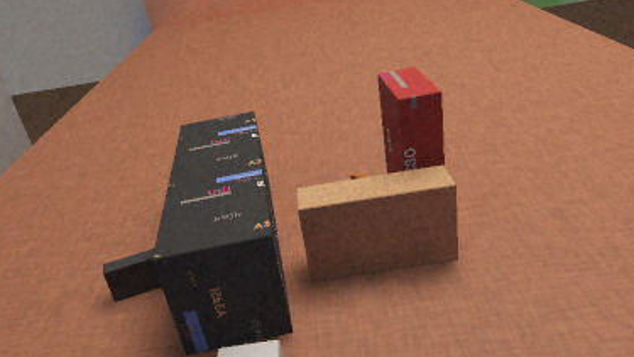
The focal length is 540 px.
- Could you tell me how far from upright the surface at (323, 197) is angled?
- 88°.
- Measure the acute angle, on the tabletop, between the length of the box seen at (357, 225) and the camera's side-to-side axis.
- 3°.
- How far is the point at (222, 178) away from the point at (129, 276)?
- 0.12 meters.
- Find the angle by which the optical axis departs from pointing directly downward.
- 63°.
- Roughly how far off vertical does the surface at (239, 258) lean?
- 0°.
